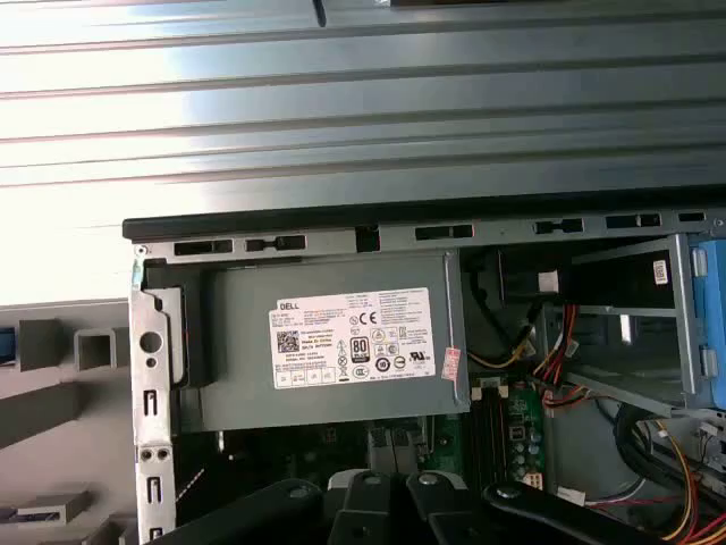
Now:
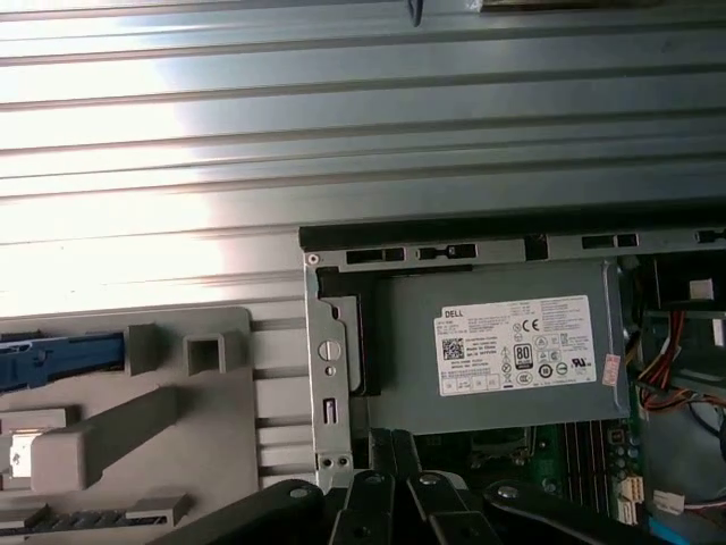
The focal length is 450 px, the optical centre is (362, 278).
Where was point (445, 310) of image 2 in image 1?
[280, 303]
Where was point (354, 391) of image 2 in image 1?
[177, 383]
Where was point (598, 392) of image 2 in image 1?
[439, 386]
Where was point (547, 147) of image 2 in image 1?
[456, 141]
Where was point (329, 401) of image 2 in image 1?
[150, 393]
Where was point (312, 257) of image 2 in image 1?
[140, 248]
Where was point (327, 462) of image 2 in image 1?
[147, 455]
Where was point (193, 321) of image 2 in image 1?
[96, 316]
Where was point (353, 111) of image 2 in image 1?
[260, 106]
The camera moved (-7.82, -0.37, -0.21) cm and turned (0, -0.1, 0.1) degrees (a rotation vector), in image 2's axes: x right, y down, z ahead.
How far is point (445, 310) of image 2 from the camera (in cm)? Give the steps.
In image 1: (280, 303)
Lens distortion: small
Without the rotation = (280, 303) rotated by (0, 0.1, -0.1) degrees = (281, 303)
Parallax in x = 281 - 445 = -164 px
Pixels from centre = 281 - 362 = -81 px
Depth = (focal length * move right - pixels from centre * move ahead) / parallax = (450 * (-7.82) - (-81) * (-0.21)) / (-164) = (-3519 - 17.01) / (-164) = -3536.01 / (-164) = 21.6 cm
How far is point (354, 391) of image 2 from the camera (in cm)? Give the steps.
In image 1: (177, 383)
Lens distortion: small
Without the rotation = (177, 383) rotated by (0, 0.1, -0.1) degrees = (178, 383)
Parallax in x = 178 - 354 = -176 px
Pixels from centre = 178 - 362 = -184 px
Depth = (focal length * move right - pixels from centre * move ahead) / parallax = (450 * (-7.82) - (-184) * (-0.21)) / (-176) = (-3519 - 38.64) / (-176) = -3557.64 / (-176) = 20.2 cm
